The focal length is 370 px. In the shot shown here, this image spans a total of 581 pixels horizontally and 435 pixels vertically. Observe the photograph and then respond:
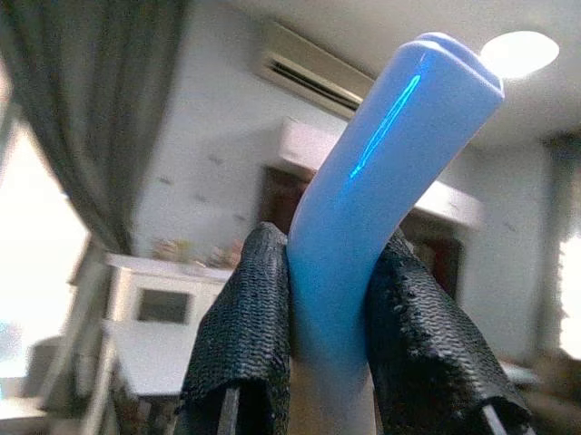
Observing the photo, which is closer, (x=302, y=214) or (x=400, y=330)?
(x=400, y=330)

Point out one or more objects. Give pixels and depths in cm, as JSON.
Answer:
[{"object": "blue handle", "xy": [381, 181], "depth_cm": 7.4}]

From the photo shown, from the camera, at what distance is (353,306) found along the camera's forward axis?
0.253ft

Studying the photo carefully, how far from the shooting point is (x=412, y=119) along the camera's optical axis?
72mm

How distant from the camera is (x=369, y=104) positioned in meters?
0.077

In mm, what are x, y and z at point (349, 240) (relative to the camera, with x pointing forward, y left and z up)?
(75, -12, -6)

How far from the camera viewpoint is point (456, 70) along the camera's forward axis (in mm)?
69

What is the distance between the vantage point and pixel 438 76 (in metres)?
0.070

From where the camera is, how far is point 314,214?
0.258 feet

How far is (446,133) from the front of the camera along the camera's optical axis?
2.88 inches

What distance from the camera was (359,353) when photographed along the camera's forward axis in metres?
0.079

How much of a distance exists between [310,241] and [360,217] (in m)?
0.012

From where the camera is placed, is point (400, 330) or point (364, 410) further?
point (364, 410)

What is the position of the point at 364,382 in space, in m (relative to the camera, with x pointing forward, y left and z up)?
(0.082, -0.016, -0.038)

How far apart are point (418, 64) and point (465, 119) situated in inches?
0.56

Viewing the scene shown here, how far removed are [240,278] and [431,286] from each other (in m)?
0.036
